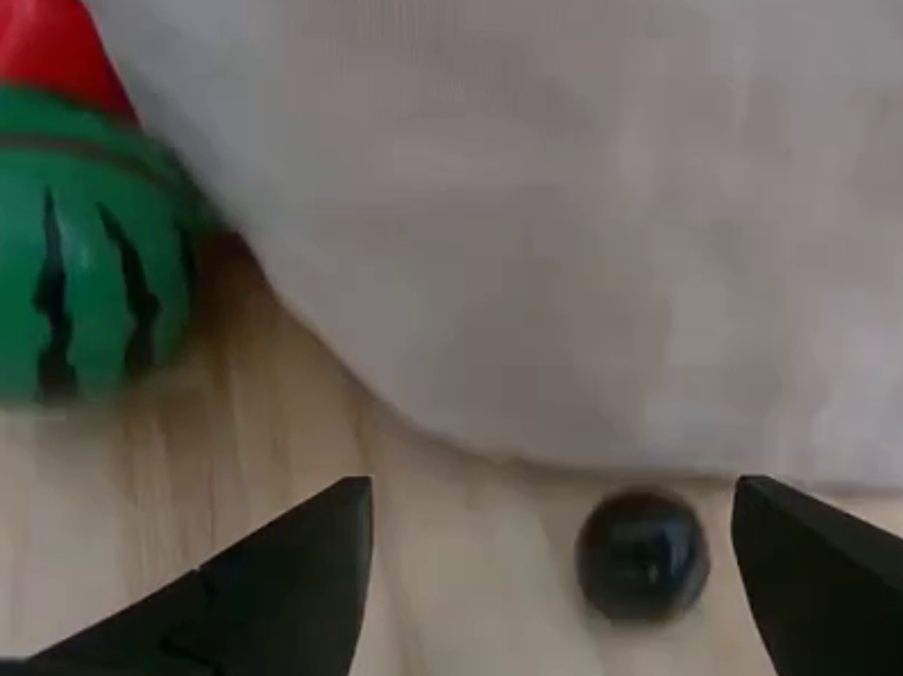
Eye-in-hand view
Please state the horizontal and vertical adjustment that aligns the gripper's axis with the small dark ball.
Right: 1.4cm; down: 1.7cm.
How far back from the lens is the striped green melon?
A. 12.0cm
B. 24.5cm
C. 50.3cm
A.
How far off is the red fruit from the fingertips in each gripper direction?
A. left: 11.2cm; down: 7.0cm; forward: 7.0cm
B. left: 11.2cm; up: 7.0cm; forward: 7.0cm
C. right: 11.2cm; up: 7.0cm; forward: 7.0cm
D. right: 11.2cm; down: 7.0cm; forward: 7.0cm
B.
